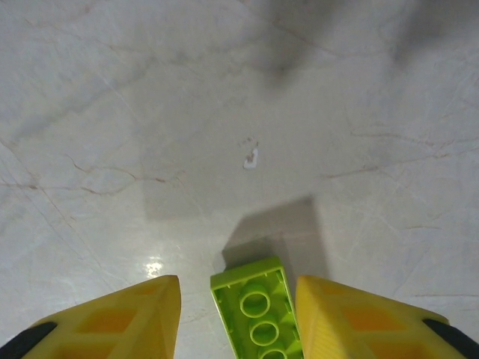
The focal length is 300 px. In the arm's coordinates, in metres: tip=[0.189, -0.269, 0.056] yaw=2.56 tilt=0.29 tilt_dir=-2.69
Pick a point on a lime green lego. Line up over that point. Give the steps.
Lime green lego: pixel (251, 295)
Going straight down, the gripper lands at: (223, 241)
Gap right in the picture ≈ 0.011 m
Gap up in the picture ≈ -0.023 m
Picture right, in the arm's axes = (cos(yaw), sin(yaw)) = (cos(2.56), sin(2.56)) = (-0.836, 0.549)
Picture up, in the arm's axes = (-sin(yaw), cos(yaw)) = (-0.549, -0.836)
Move = gap right × picture right + gap up × picture up = 0.011 × (-0.836, 0.549) + (-0.023) × (-0.549, -0.836) = (0.003, 0.025) m
Target = tip + move = (0.189, -0.269) + (0.003, 0.025) = (0.192, -0.244) m
Distance to move = √(0.003² + 0.025²) = 0.025 m
Lined up already (within 0.02 m)? 0.025 ≥ 0.02, so no
